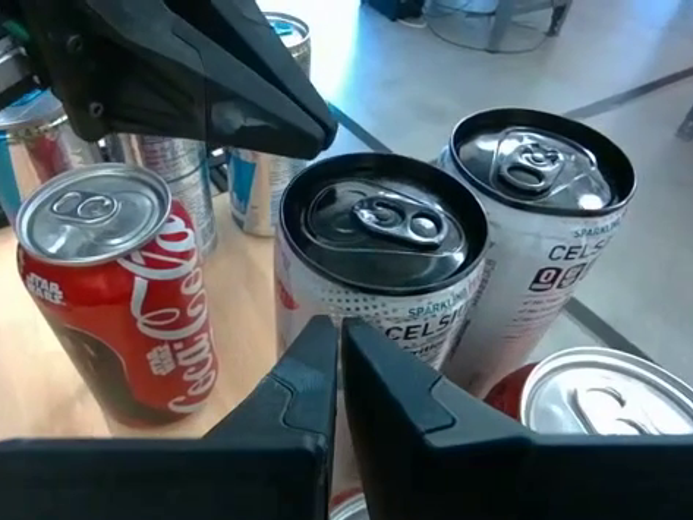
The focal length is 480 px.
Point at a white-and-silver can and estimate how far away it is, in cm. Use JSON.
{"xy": [547, 173], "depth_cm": 14.0}
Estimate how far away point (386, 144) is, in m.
2.247
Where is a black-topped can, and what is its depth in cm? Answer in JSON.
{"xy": [381, 233], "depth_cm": 12.0}
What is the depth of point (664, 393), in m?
0.127
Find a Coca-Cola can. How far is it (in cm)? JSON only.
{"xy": [107, 239], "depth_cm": 16.2}
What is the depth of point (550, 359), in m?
0.133
